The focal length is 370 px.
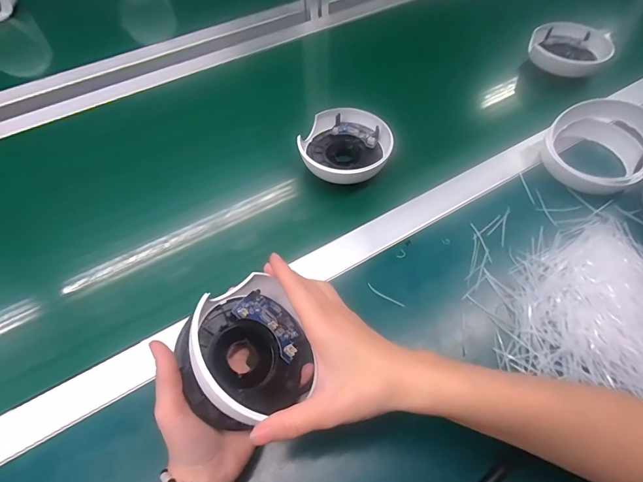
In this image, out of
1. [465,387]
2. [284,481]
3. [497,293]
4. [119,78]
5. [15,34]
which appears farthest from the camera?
[119,78]

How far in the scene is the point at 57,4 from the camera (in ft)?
2.51

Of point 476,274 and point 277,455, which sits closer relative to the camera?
point 277,455

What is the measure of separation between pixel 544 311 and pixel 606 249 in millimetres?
111

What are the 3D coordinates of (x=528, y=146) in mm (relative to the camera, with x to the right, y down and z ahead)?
(281, -128, 501)

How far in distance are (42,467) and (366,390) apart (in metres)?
0.28

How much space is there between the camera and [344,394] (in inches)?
9.21

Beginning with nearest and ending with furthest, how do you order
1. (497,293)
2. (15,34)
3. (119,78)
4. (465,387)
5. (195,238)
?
(465,387)
(497,293)
(195,238)
(15,34)
(119,78)

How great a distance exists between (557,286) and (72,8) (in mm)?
1020

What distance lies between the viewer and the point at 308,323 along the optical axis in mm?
254

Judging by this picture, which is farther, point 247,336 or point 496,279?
point 496,279

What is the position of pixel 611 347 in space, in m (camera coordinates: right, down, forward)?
(0.271, 0.100, 0.346)

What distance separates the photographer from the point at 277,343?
313 mm

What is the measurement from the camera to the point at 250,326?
12.36 inches

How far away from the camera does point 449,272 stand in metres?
0.41

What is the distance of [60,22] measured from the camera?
0.78 metres

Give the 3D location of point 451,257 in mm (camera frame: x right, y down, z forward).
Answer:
(145, 19, 412)

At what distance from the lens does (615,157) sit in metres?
0.48

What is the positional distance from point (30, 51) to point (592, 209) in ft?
3.47

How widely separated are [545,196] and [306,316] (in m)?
0.37

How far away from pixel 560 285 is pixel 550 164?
0.557ft

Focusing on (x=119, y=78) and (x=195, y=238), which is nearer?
(x=195, y=238)

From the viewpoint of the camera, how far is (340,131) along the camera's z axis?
19.71 inches
